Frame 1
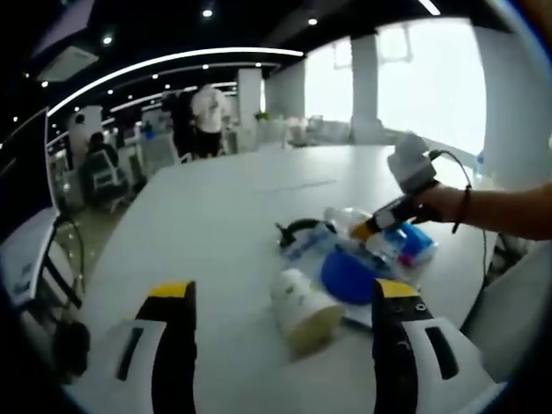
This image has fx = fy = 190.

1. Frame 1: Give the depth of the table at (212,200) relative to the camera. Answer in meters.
0.52 m
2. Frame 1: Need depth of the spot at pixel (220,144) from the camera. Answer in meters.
2.64 m
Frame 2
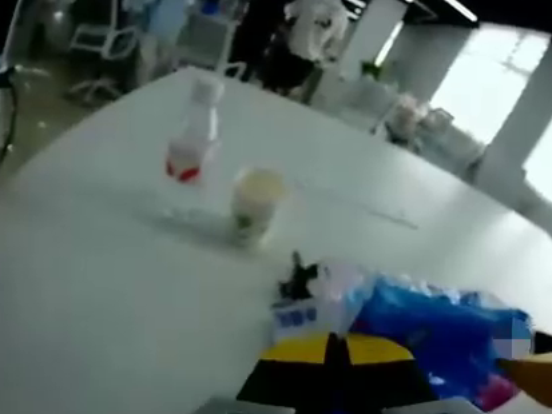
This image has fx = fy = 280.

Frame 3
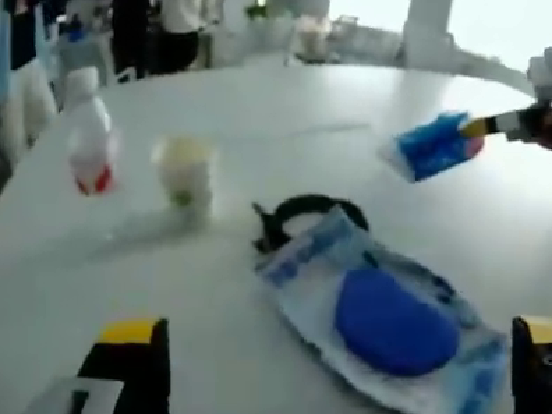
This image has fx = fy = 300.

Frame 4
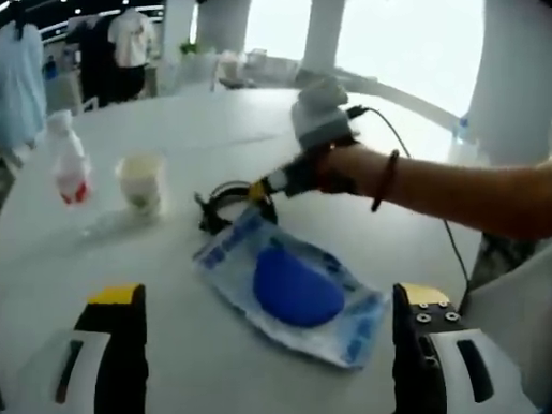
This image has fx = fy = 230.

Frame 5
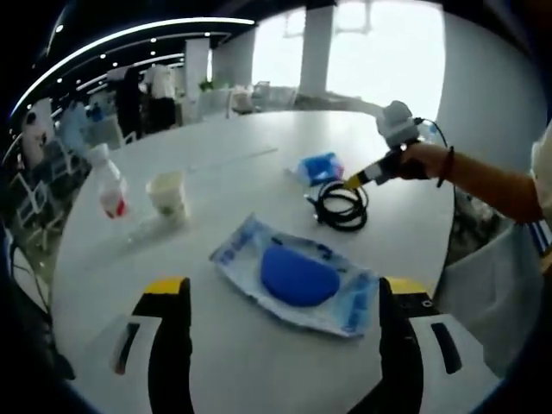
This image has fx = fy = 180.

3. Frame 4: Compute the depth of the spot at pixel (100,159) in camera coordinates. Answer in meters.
0.39 m
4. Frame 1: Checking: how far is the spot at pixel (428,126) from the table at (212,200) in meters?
2.51 m
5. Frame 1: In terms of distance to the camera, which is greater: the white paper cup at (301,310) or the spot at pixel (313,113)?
The spot at pixel (313,113)
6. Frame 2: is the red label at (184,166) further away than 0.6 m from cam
No
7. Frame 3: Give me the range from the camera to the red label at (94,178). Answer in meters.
0.24 m
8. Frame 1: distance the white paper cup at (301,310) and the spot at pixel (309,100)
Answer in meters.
4.56 m
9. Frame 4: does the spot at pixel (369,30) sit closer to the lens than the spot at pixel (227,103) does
No
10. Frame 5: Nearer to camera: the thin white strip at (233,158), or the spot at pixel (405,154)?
The spot at pixel (405,154)
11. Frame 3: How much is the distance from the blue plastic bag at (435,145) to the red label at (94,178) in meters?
0.40 m
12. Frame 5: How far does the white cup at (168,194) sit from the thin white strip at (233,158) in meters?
0.30 m
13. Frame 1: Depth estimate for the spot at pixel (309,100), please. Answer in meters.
3.82 m
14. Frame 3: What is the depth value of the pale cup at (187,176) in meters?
0.27 m
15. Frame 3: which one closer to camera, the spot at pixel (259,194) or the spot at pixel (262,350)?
The spot at pixel (262,350)
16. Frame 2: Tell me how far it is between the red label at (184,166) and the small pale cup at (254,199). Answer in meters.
0.09 m
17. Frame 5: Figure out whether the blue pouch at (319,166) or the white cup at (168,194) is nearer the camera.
The white cup
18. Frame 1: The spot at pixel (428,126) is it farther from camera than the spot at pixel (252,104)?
No
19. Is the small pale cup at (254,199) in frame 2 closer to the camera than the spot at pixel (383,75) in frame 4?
Yes
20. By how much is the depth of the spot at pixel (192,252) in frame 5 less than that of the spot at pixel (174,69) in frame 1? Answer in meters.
3.06 m
